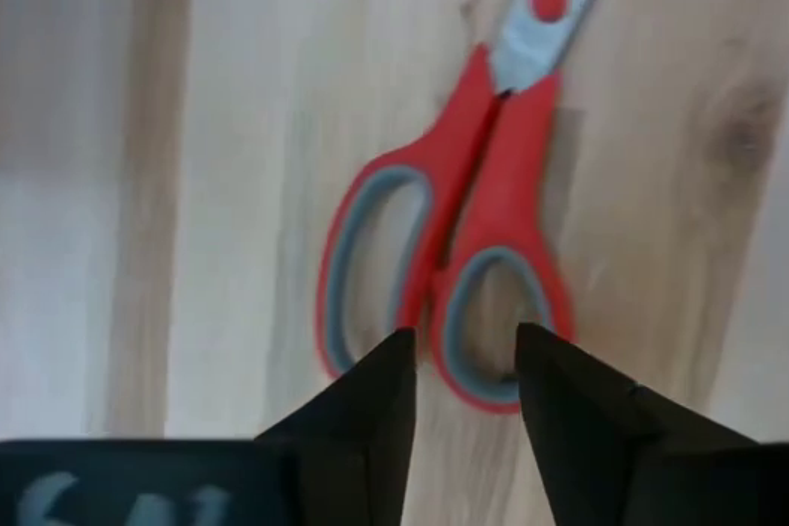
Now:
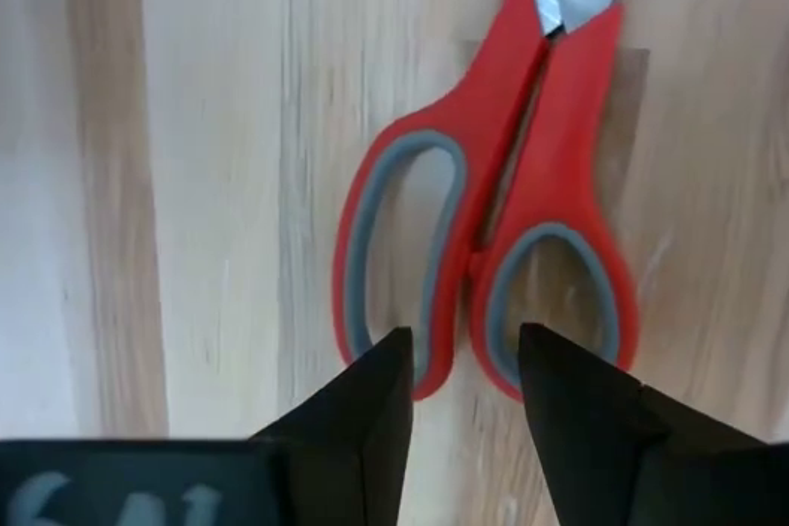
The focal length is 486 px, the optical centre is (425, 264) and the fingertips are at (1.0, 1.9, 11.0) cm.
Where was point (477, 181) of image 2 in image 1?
[441, 207]
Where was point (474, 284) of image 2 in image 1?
[435, 299]
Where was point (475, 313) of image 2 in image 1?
[436, 324]
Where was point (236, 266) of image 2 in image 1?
[240, 277]
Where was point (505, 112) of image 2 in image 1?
[463, 154]
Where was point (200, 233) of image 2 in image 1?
[213, 247]
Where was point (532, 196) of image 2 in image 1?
[485, 221]
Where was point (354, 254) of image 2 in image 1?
[337, 270]
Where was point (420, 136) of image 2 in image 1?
[397, 169]
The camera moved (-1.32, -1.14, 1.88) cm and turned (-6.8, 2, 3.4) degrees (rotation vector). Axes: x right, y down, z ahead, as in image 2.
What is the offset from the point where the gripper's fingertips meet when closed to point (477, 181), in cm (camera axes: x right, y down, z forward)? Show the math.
In image 1: (441, 207)
Lens distortion: small
With the camera's turn undone = (441, 207) rotated by (6.8, -2, -3.4) degrees = (419, 147)
Parallax in x = 419 - 477 = -58 px
Pixels from centre = 419 - 425 = -6 px
Depth = (focal length × move right - pixels from centre × move ahead) / parallax = (486 × (-1.32) - (-6) × 1.88) / (-58) = (-641.52 - (-11.28)) / (-58) = -630.24 / (-58) = 10.9 cm
Right of the camera = (x - centre x) × depth / focal length = (477 - 425) × 10.9 / 486 = 1.2 cm
Down from the camera = (y - centre y) × depth / focal length = (181 - 264) × 10.9 / 486 = -1.9 cm
Offset = (right, down, depth) - fingertips = (1.2, -1.9, 10.9) - (1.0, 1.9, 11.0) = (0.2, -3.8, -0.1) cm
Between the fingers? no
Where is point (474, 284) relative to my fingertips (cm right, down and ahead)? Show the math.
In image 1: (435, 299)
Lens distortion: small
With the camera's turn undone = (435, 299) rotated by (6.8, -2, -3.4) degrees = (418, 241)
Parallax in x = 418 - 474 = -56 px
Pixels from centre = 418 - 425 = -7 px
Depth = (focal length × move right - pixels from centre × move ahead) / parallax = (486 × (-1.32) - (-7) × 1.88) / (-56) = (-641.52 - (-13.16)) / (-56) = -628.36 / (-56) = 11.2 cm
Right of the camera = (x - centre x) × depth / focal length = (474 - 425) × 11.2 / 486 = 1.1 cm
Down from the camera = (y - centre y) × depth / focal length = (284 - 264) × 11.2 / 486 = 0.5 cm
Offset = (right, down, depth) - fingertips = (1.1, 0.5, 11.2) - (1.0, 1.9, 11.0) = (0.1, -1.4, 0.2) cm
Between the fingers? maybe
